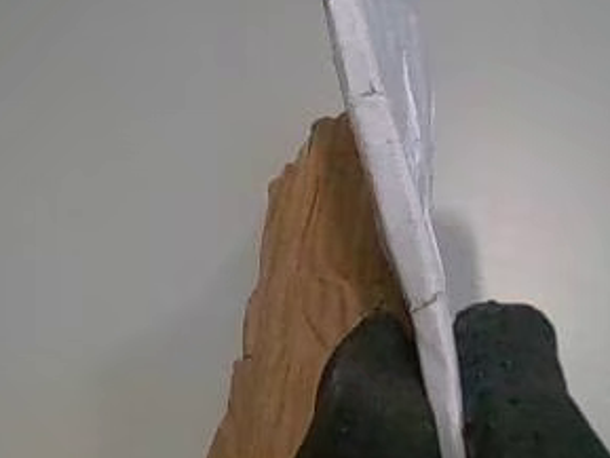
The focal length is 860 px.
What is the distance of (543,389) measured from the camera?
74 millimetres

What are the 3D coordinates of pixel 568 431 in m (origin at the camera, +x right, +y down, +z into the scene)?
(0.022, 0.017, 0.069)

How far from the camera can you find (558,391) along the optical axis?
0.074 metres

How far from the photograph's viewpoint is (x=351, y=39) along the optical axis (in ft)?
0.364

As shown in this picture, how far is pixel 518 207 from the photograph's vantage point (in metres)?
0.146

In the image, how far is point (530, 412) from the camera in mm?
70

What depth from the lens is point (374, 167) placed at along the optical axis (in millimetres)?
98

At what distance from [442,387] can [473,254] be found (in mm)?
69

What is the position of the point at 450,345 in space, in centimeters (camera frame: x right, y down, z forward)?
(1.3, 1.1, 7.9)

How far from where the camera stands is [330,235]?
0.112 meters

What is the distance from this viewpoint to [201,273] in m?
0.160

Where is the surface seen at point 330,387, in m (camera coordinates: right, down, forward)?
(0.002, 0.015, 0.079)

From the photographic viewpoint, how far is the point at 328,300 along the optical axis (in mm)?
106
